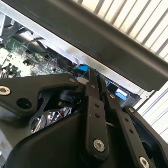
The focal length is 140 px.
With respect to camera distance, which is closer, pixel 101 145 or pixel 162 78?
pixel 101 145

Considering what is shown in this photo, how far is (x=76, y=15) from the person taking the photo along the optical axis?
142 mm

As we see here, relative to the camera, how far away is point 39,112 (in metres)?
0.09

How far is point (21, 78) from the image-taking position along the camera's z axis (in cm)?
8.6

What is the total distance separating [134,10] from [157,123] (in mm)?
294

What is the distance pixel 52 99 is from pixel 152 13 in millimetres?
272

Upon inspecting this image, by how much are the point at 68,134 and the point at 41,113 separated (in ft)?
0.10

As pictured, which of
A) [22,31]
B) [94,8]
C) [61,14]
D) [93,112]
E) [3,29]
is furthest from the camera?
[94,8]

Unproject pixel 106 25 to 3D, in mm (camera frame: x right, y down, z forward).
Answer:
(24, -62, 145)

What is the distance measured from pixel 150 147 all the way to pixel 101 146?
0.05 m

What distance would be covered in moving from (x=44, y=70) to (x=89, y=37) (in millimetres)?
228

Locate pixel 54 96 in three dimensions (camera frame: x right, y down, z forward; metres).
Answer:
(-0.022, 0.009, 0.106)

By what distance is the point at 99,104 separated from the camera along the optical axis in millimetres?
98

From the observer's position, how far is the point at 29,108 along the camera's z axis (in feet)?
0.23

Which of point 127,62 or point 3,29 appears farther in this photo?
point 3,29

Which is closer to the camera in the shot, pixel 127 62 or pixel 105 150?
pixel 105 150

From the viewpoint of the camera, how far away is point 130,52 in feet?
0.48

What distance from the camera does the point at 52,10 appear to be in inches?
5.63

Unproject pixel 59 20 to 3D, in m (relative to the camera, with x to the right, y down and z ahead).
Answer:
(-0.026, -0.067, 0.146)

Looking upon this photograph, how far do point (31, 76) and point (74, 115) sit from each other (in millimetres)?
38

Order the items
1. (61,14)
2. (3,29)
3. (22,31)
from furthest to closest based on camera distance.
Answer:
(22,31) > (3,29) > (61,14)

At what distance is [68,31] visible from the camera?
149 millimetres

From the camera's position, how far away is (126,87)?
164 millimetres
